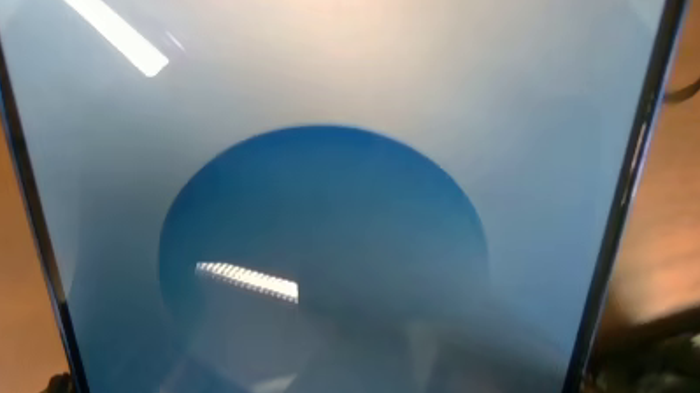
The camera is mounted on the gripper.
* **distant one of the spot at (642, 4), the spot at (464, 357):** the spot at (464, 357)
* **the spot at (464, 357) / the spot at (39, 358) distance:** 36.4 cm
* **measured depth of the spot at (402, 81):** 6.6 cm
* **the spot at (369, 255) z distance from camera:** 7.5 cm
* **true distance the spot at (695, 235) to the spot at (369, 255):** 61.0 cm
* **the spot at (695, 235) distance to camera:** 57.9 cm
